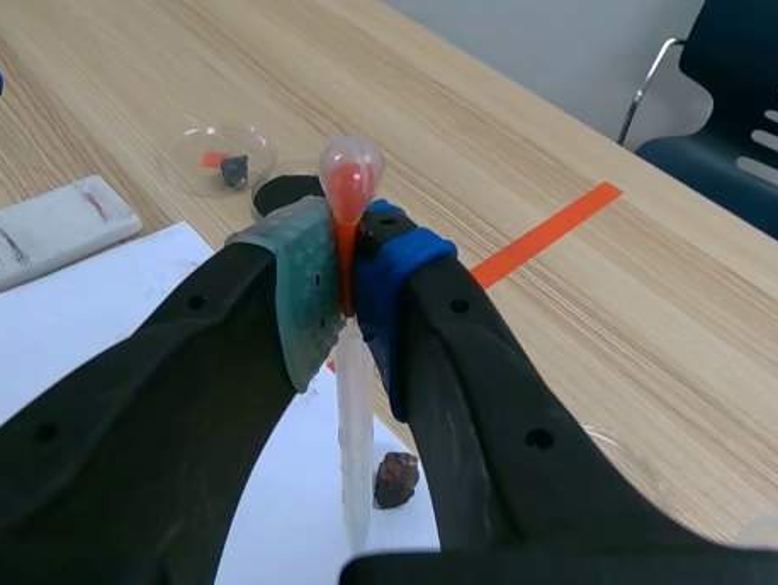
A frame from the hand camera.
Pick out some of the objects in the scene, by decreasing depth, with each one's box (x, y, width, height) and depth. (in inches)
1. clear petri dish: [161, 126, 116, 71], 21.2 in
2. black round lid: [253, 173, 71, 43], 20.5 in
3. small dark gray stone: [221, 155, 27, 35], 20.1 in
4. clear petri dish: [583, 425, 88, 89], 15.6 in
5. small dark gray stone: [374, 452, 46, 58], 13.7 in

